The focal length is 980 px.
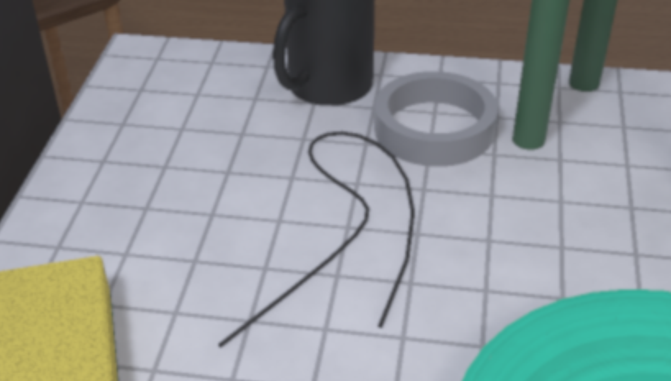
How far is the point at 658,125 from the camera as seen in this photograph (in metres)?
0.80

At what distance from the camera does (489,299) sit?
0.65 metres

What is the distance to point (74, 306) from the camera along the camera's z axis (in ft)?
1.95

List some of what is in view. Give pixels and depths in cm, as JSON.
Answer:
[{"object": "mug", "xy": [327, 27], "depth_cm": 77.6}, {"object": "sponge", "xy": [51, 348], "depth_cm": 56.8}]

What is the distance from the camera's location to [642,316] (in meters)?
0.61

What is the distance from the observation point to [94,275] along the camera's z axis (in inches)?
24.25
